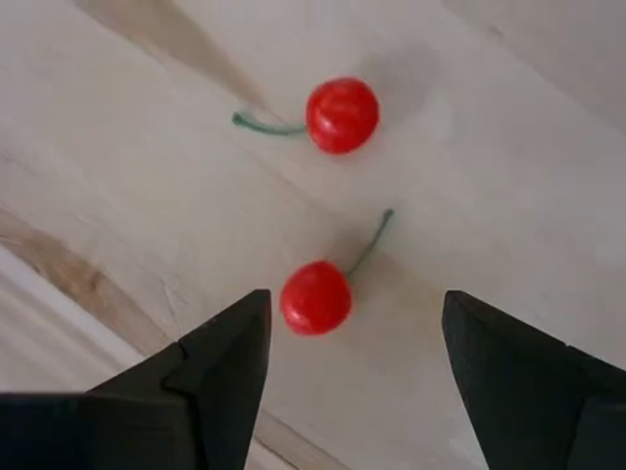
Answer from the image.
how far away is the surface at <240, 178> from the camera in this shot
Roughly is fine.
Approx. 16 cm
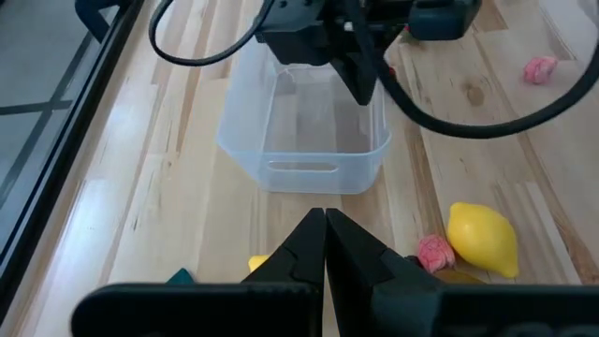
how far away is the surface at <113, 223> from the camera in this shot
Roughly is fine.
Approx. 31 cm
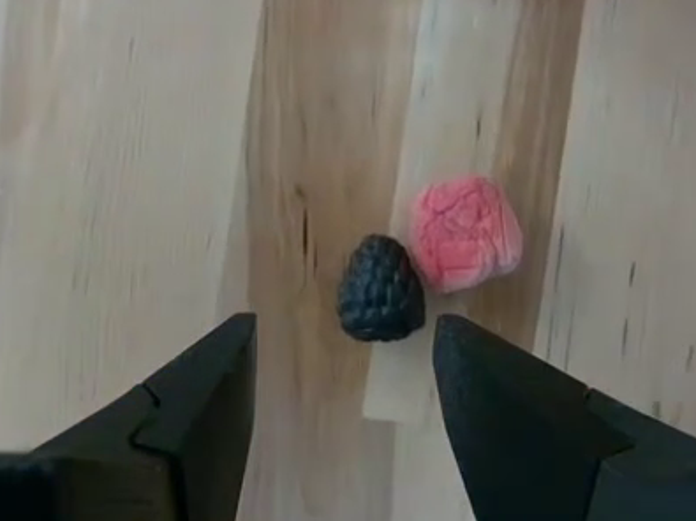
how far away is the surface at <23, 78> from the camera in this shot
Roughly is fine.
Approx. 15 cm
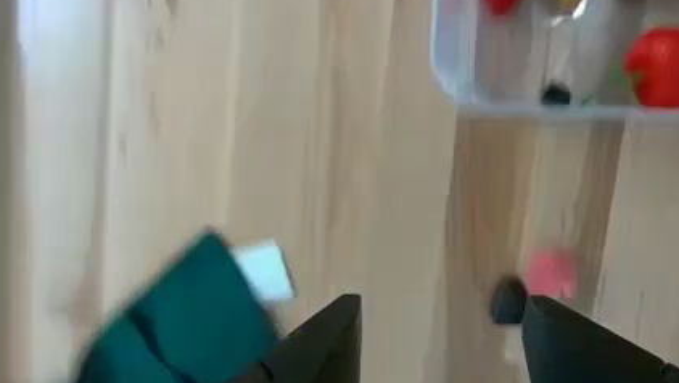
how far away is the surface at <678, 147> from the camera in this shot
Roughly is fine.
Approx. 25 cm
